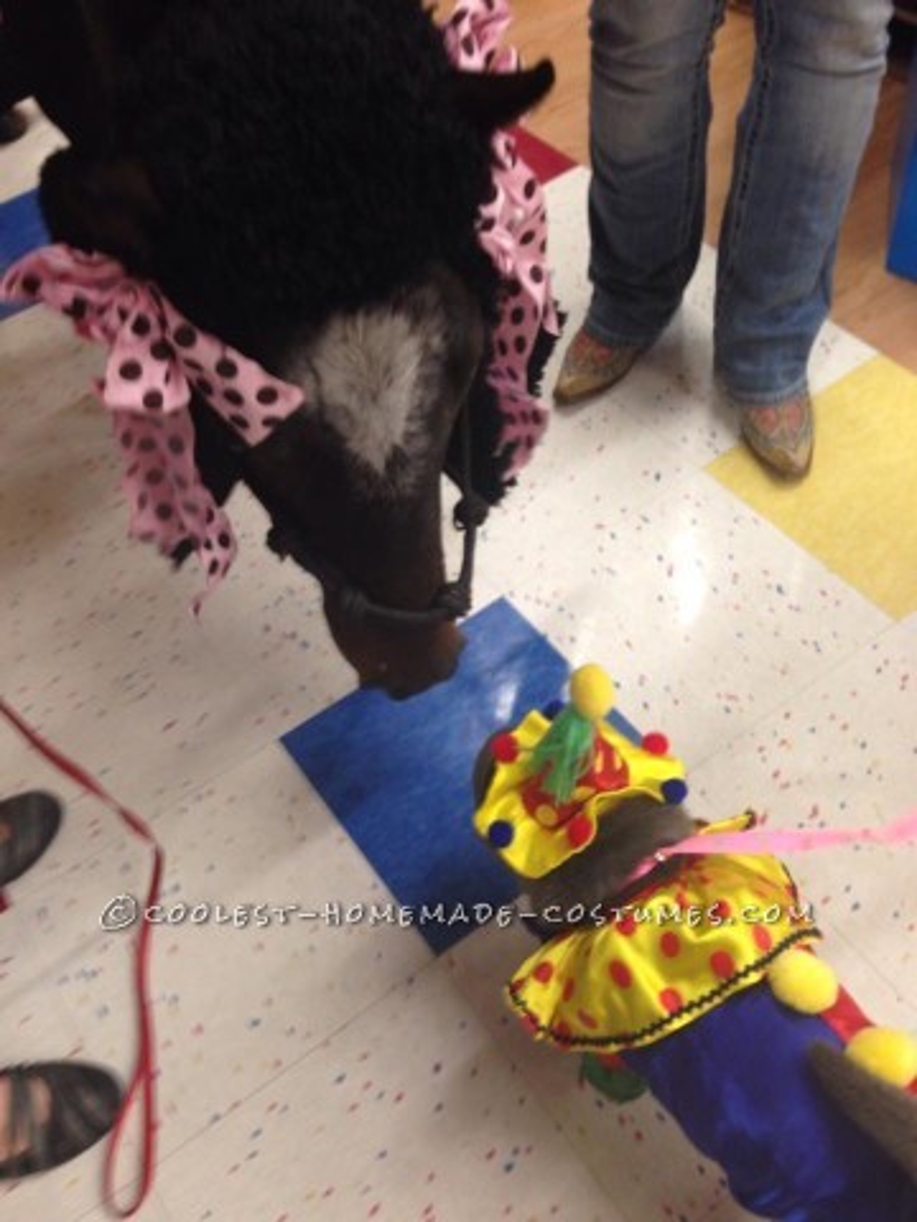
Operator: For my lab report, what is the width of the tan cowboy boot near (592,367)? I need it in m. Answer in a sentence.
Robot: It's about 0.08m across.
Operator: The horse halter: how wide? I need it in m. Tell me briefly.
Robot: Roughly 0.16m.
Operator: Please work out how wide the yellow pompom near (803,981) is. I need it in m. Answer in a sentence.
Robot: It's about 0.06m across.
Operator: I want the one farther from the camera, the yellow ruffled clown collar near (663,955) or the tan cowboy boot near (592,367). Answer in a sentence.
Robot: The tan cowboy boot is further.
